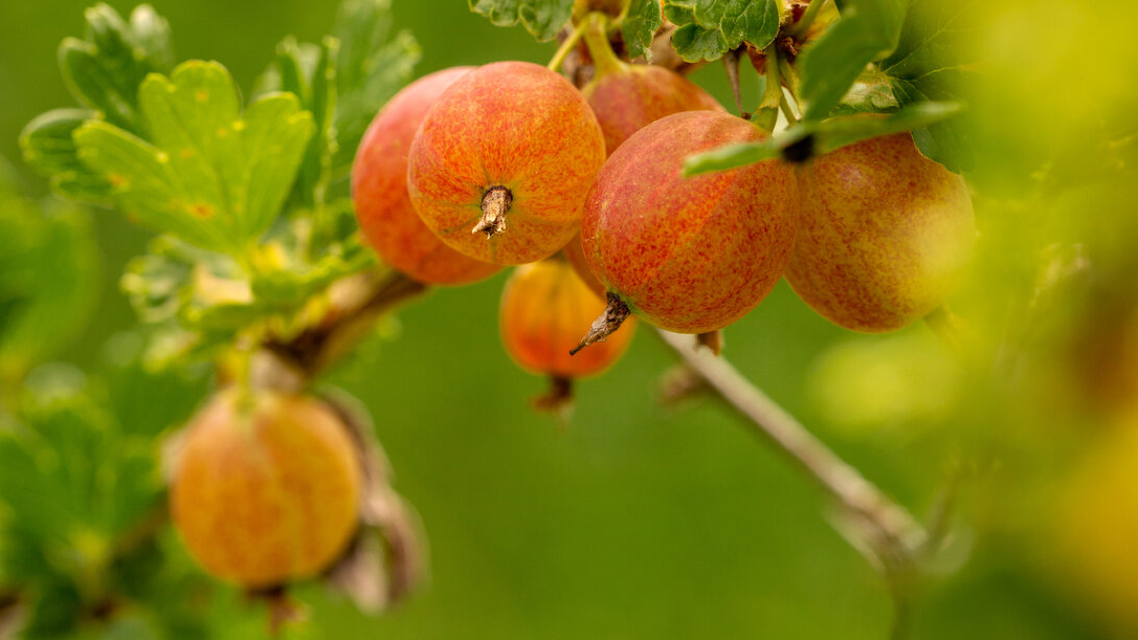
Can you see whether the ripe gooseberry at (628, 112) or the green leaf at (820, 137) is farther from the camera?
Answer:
The ripe gooseberry
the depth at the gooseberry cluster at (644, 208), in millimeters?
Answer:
120 mm
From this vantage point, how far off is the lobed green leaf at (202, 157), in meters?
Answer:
0.158 m
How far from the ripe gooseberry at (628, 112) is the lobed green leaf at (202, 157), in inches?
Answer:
1.9 in
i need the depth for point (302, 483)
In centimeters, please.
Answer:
18.5 cm
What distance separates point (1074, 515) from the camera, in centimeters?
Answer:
12.4 cm
